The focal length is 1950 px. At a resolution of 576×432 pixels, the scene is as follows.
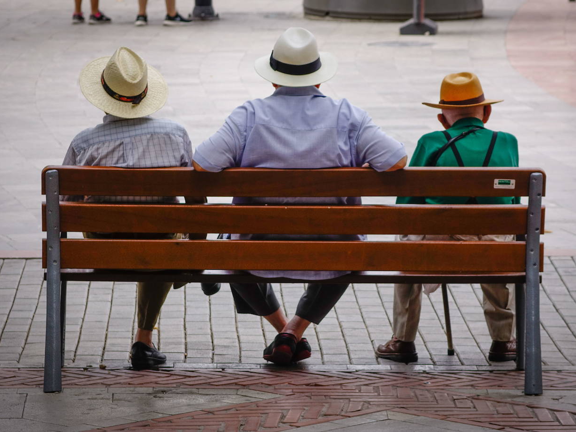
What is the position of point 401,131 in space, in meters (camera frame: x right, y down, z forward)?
(1.18, -0.89, 20.43)

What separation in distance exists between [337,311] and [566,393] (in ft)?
9.43

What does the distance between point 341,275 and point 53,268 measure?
49.7 inches

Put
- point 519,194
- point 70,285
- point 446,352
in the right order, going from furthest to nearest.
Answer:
point 70,285 > point 446,352 > point 519,194

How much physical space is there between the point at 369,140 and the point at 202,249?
0.87m

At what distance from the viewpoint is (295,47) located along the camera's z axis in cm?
869

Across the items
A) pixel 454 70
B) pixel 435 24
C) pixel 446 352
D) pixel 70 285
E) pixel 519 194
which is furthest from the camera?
pixel 435 24

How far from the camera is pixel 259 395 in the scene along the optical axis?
27.1ft

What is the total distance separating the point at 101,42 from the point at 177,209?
1005 inches

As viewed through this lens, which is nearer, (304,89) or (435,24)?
(304,89)

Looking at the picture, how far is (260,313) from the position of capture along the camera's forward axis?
9.44 meters

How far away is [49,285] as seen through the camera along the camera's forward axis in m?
8.30

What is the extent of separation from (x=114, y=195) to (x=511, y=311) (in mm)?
2199

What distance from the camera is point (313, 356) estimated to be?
380 inches

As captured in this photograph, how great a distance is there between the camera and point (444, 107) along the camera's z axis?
936cm

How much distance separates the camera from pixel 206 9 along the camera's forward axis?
40480 mm

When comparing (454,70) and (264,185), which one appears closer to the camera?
(264,185)

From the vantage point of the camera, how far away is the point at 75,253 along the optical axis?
27.3 ft

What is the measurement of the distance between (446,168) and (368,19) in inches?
1280

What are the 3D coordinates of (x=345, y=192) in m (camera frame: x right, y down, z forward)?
(0.24, -0.10, 8.19)

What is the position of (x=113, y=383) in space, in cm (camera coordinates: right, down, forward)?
(-76, 73, 856)

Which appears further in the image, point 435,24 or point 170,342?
point 435,24

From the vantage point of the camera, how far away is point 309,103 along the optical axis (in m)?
8.66
